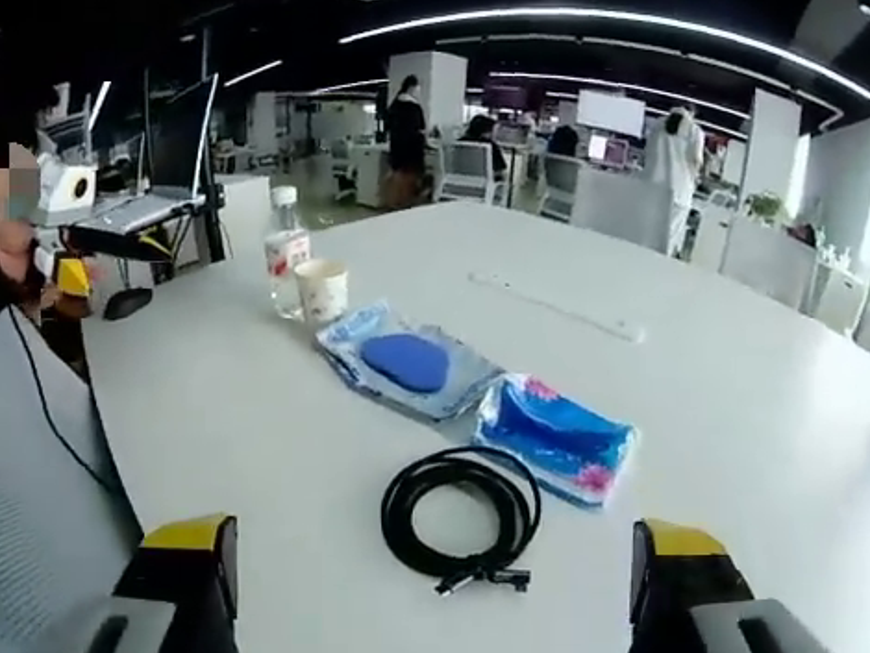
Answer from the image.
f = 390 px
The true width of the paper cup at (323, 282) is 60mm.
